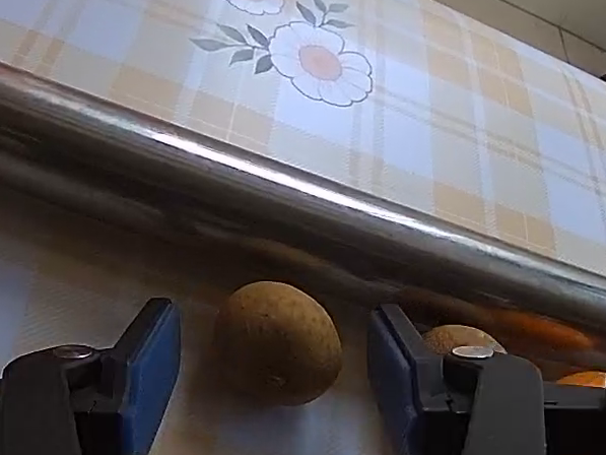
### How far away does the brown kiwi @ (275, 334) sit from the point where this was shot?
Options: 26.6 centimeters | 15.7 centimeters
15.7 centimeters

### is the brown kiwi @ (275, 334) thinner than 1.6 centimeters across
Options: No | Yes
No

